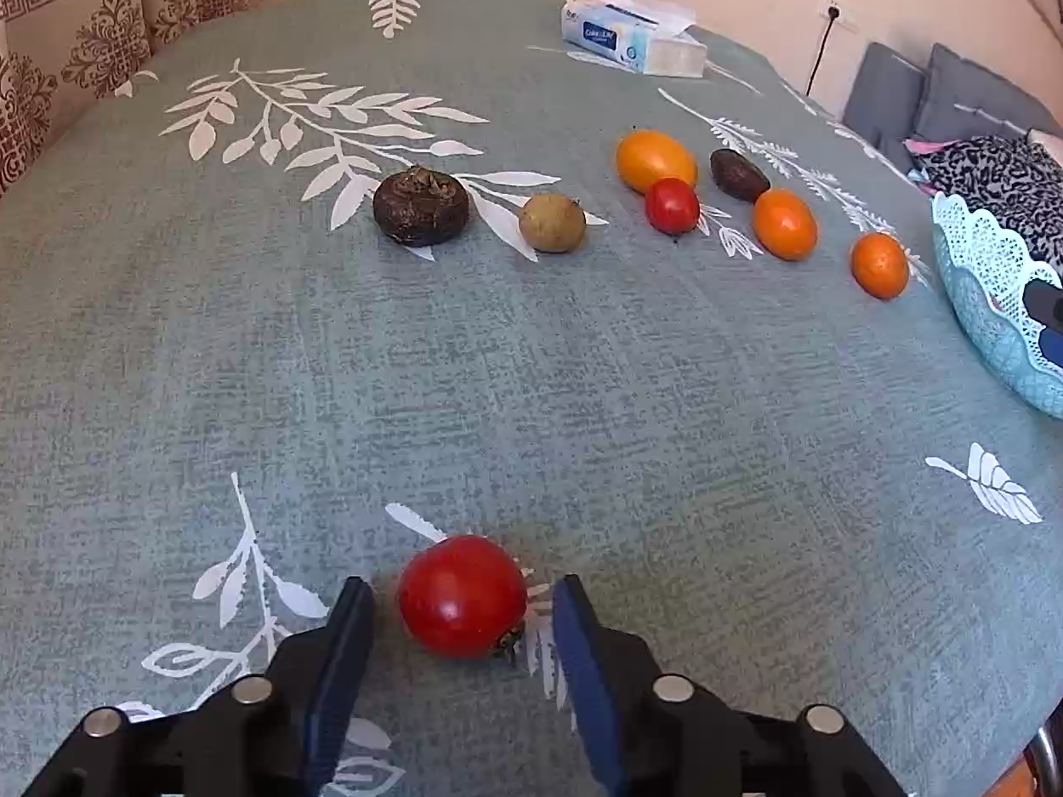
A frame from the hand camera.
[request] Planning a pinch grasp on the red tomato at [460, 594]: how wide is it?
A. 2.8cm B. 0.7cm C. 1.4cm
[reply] A
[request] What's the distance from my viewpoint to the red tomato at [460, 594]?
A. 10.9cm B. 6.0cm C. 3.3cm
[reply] A
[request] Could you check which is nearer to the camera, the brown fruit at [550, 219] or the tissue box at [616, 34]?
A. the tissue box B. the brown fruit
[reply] B
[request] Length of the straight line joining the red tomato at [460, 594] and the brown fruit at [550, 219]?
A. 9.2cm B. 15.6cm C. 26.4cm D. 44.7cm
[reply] B
